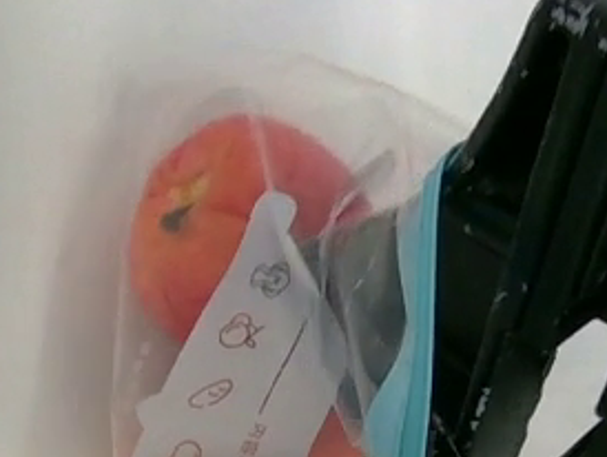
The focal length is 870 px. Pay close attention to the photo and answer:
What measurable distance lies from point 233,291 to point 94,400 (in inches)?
2.99

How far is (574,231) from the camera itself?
11.5 cm

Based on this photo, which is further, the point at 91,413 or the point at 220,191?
the point at 91,413

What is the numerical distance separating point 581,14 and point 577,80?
0.010 meters

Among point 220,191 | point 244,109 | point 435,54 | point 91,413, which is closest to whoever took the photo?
point 220,191

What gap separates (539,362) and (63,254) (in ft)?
0.508

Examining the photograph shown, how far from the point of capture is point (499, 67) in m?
0.379

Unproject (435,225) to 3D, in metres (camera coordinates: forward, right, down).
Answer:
(0.133, 0.020, 0.000)

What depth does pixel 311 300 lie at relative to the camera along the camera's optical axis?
18.0 centimetres

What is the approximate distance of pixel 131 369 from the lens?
24.0cm

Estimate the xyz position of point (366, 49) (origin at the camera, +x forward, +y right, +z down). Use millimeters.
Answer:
(335, 24, -66)

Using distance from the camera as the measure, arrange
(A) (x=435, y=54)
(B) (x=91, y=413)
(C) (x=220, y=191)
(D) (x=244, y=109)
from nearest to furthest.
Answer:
1. (C) (x=220, y=191)
2. (B) (x=91, y=413)
3. (D) (x=244, y=109)
4. (A) (x=435, y=54)

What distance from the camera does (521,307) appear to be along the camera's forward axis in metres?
0.124

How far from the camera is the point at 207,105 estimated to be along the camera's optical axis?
289 millimetres

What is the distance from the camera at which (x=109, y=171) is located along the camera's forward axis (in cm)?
26.3

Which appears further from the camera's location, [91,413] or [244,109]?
[244,109]

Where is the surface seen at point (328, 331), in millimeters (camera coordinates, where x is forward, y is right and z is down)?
(178, 5, 21)

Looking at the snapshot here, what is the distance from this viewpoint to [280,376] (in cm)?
18.6

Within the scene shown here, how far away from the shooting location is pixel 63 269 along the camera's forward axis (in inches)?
9.78

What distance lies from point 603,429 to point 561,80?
0.220 ft

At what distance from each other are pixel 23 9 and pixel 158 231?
82 millimetres

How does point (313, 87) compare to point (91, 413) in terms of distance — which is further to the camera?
point (313, 87)

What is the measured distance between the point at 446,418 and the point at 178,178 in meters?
0.110
